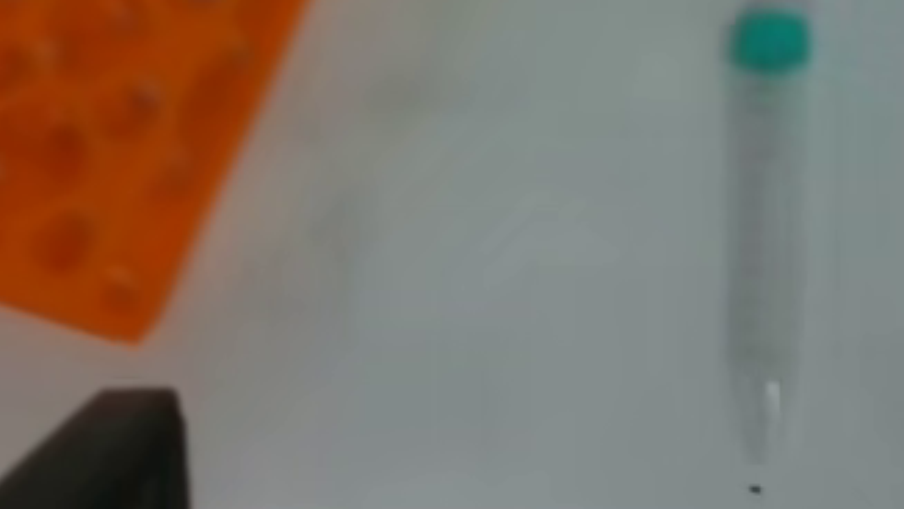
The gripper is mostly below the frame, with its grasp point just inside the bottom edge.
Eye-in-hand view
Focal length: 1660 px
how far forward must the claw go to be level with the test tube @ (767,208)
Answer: Ignoring sideways offset, the test tube @ (767,208) is ahead of the fingertips along the approach axis by 0.291 m.
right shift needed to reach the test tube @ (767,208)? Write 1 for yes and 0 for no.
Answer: 1
